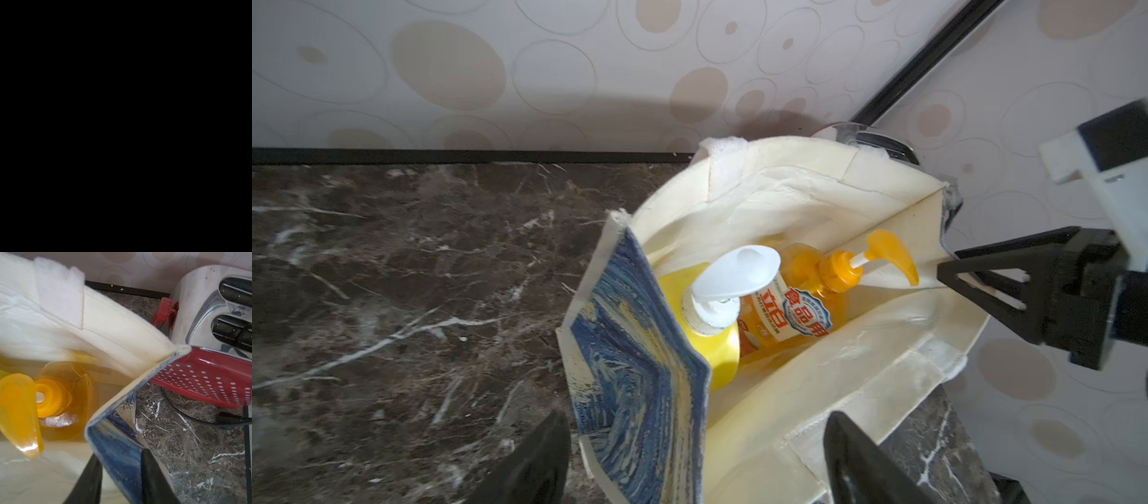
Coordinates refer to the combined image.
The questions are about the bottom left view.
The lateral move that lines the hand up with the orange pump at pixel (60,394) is 6.2 cm left.
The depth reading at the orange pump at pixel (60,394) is 14.0 cm.
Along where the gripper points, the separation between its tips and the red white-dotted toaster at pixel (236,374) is 11.7 cm.
